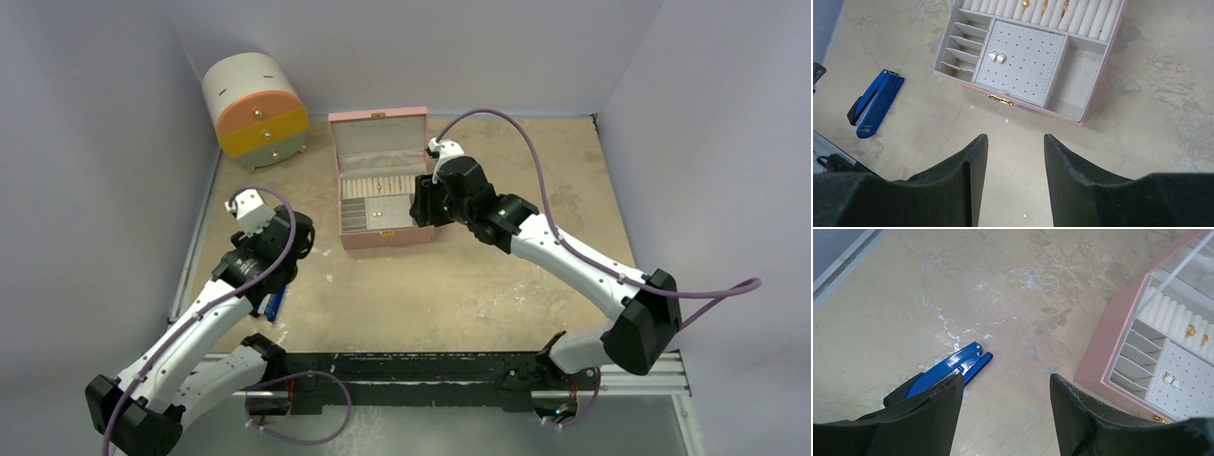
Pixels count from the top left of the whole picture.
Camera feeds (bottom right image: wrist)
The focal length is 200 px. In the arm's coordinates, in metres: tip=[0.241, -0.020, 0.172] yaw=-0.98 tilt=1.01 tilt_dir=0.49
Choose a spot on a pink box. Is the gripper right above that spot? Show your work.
Pink box: at (1106, 342)
Going straight down, the gripper lands at: (992, 378)
Error right in the picture ≈ 0.154 m
Error up in the picture ≈ 0.052 m
Picture right, in the arm's axes = (cos(yaw), sin(yaw)) = (cos(-0.98), sin(-0.98)) = (0.557, -0.830)
Picture up, in the arm's axes = (-sin(yaw), cos(yaw)) = (0.830, 0.557)
Move = error right × picture right + error up × picture up = 0.154 × (0.557, -0.830) + 0.052 × (0.830, 0.557) = (0.129, -0.099) m
Goal = tip + move = (0.241, -0.020) + (0.129, -0.099) = (0.370, -0.119) m
Length of the move = √(0.129² + (-0.099)²) = 0.163 m
Lined up (within 0.02 m)? 0.163 ≥ 0.02, so no
